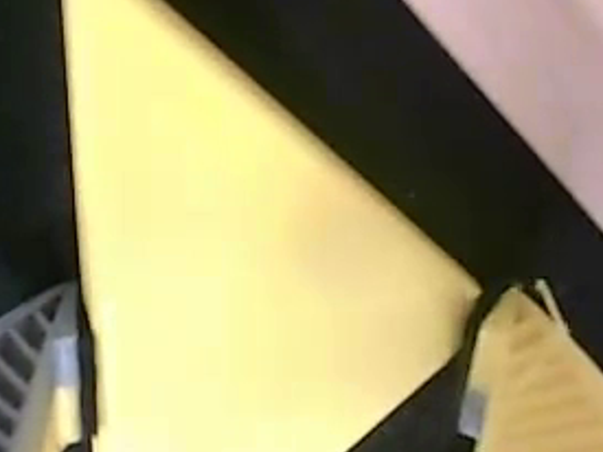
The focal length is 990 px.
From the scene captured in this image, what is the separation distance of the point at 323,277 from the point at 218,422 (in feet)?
0.073

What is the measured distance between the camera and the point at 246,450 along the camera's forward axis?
0.399 ft

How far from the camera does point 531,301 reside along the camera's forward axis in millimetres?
120

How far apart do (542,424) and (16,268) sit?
5.8 cm

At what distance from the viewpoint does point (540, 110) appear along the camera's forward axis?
0.105m

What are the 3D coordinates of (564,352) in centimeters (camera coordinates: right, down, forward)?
(2.7, 1.3, 11.2)

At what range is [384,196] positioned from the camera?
114 millimetres

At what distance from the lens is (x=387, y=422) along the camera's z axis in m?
0.133

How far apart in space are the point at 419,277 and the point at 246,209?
2.2 cm

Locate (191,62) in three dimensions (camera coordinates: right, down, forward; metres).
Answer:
(-0.011, -0.016, 0.097)

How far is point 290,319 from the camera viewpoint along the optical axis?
0.114 meters

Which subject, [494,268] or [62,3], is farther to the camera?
[494,268]

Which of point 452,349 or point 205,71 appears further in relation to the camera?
point 452,349

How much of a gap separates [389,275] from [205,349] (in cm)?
2.2

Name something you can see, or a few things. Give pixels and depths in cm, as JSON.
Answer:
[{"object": "yellow triangle", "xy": [187, 174], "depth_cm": 10.4}]

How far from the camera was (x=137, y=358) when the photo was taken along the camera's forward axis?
11.3cm

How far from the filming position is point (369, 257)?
0.113 metres
